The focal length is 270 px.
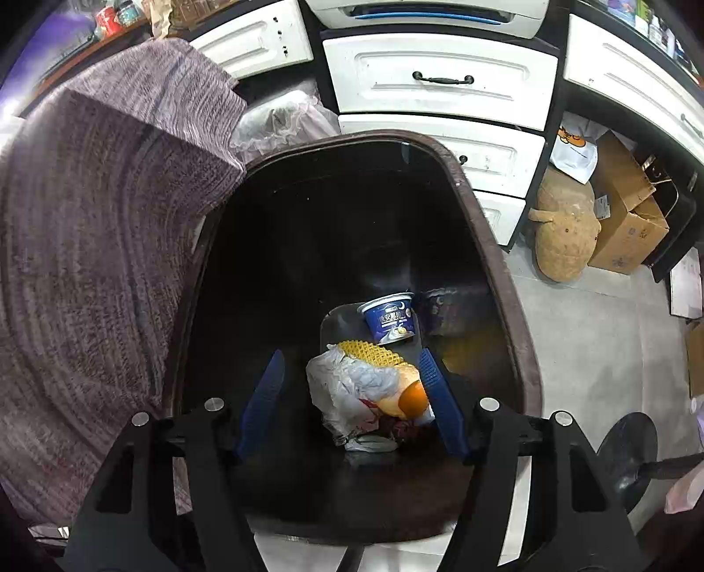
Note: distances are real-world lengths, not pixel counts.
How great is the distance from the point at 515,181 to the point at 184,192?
0.605m

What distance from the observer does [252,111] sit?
1.612 ft

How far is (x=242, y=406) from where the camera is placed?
2.97 inches

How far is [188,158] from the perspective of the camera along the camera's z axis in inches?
5.18

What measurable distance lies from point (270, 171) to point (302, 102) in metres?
0.348

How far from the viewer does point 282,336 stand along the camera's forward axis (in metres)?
0.315

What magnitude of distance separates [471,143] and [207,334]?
1.791 feet

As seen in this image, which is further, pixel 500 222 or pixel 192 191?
pixel 500 222

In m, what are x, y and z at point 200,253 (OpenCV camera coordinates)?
(-0.115, -0.024, 0.179)

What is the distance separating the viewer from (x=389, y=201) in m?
0.274

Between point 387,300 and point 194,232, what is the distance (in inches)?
10.70

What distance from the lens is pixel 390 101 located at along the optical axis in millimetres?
437

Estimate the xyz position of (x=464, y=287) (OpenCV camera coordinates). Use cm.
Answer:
(7.9, 0.1, 18.3)

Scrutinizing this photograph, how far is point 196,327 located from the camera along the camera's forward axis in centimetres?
16.1

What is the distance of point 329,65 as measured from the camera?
38.6 centimetres

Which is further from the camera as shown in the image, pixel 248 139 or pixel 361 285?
pixel 248 139

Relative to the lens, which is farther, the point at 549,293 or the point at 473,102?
the point at 549,293

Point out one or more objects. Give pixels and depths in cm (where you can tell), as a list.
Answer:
- blue yogurt cup (390, 319): 38.0 cm
- bin (502, 273): 13.4 cm
- yellow foam net (374, 352)
- brown sack (563, 229): 52.2 cm
- crumpled white wad (352, 387)
